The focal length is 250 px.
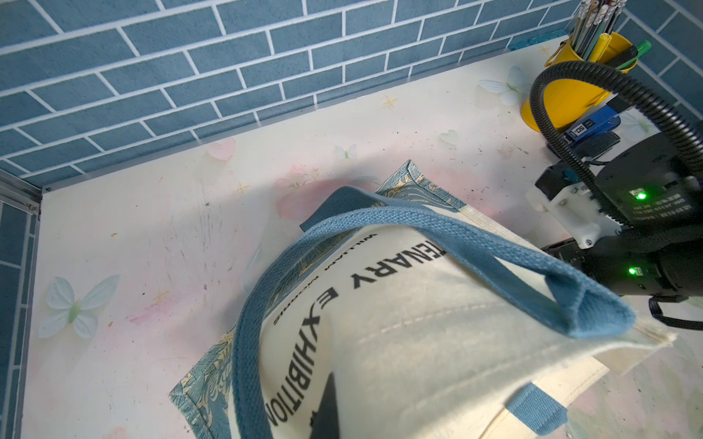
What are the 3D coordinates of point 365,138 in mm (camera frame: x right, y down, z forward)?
(41, -169, 469)

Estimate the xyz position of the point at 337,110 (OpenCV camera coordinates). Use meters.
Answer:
(-0.014, -0.231, 0.496)

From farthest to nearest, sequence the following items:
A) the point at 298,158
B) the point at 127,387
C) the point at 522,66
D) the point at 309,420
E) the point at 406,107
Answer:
the point at 522,66 → the point at 406,107 → the point at 298,158 → the point at 127,387 → the point at 309,420

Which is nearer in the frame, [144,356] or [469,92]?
[144,356]

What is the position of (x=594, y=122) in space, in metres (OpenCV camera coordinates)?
(0.414, -0.172, 0.406)

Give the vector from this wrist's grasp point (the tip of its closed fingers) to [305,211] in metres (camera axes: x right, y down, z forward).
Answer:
(-0.066, -0.083, 0.316)

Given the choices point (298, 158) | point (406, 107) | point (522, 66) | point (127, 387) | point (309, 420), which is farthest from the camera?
point (522, 66)

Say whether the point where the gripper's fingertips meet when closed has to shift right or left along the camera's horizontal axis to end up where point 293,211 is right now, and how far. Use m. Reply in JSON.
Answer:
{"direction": "left", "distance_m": 0.086}

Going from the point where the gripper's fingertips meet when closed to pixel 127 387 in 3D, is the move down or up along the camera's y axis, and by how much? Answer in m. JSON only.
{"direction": "down", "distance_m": 0.138}

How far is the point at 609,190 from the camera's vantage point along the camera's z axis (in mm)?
195

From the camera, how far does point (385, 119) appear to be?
19.13 inches

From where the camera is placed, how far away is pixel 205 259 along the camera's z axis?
0.382 metres

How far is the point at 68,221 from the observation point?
41.0 cm

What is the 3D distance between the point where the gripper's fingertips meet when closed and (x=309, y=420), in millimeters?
27

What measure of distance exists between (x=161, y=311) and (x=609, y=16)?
713mm

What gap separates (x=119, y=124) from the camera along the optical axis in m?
0.413

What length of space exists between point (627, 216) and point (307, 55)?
0.465m

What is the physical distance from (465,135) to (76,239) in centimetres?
69.4

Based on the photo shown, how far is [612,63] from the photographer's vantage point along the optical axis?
0.362 meters

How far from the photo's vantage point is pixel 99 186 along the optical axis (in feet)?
1.428

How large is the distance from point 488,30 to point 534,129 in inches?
9.06

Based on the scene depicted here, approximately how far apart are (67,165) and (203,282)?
0.338 m

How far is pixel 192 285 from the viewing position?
0.367 metres

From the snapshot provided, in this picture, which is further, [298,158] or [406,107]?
[406,107]

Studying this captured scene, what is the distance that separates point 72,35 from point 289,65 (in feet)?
0.905

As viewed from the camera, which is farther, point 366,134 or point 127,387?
point 366,134

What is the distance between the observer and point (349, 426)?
7.5cm
